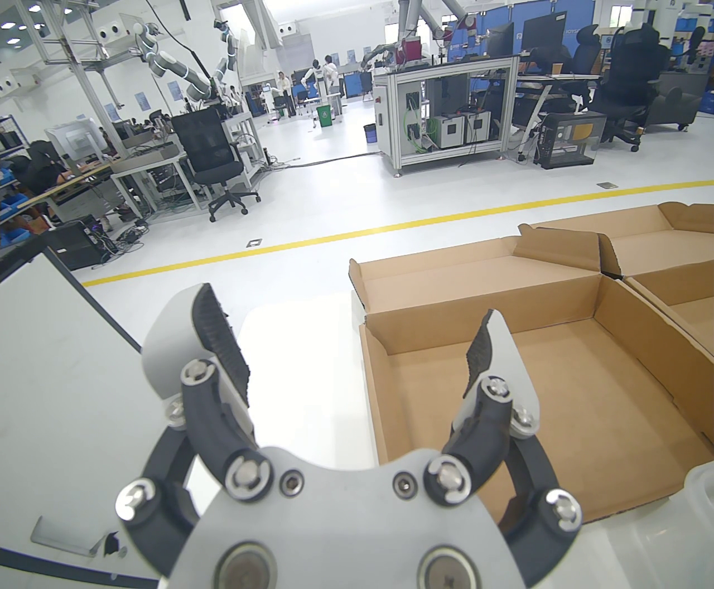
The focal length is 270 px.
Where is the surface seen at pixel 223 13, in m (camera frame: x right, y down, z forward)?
(-1.839, -4.218, 3.599)

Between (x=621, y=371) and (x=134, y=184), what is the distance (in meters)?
4.784

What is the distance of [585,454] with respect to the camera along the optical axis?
23.5 cm

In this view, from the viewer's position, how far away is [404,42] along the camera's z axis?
2560 mm

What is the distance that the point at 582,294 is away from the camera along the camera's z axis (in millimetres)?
336

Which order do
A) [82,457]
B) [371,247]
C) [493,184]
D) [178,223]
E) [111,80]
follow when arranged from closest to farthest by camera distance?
1. [82,457]
2. [371,247]
3. [493,184]
4. [178,223]
5. [111,80]

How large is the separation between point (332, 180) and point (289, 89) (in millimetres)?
4315

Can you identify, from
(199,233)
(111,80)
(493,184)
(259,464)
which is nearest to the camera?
(259,464)

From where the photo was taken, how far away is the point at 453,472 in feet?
0.197

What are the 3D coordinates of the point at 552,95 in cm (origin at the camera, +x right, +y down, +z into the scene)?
(205.8, -204.4, 248.5)

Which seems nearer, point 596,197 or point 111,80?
point 596,197

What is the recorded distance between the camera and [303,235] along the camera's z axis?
2.353m

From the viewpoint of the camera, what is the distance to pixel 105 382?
1.499 ft

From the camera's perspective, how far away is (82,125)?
131.57 inches

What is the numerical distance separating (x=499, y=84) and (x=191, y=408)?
158.97 inches

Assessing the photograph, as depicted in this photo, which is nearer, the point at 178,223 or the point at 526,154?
the point at 526,154

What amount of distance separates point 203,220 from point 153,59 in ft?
5.289

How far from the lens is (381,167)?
10.849 ft

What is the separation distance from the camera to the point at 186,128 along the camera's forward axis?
2.749 metres

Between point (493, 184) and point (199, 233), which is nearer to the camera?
point (493, 184)

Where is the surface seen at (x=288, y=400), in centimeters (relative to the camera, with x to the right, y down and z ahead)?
(-7.8, 13.5, 34.8)

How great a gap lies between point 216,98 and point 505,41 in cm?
351.1

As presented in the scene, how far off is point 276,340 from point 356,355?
0.136 metres
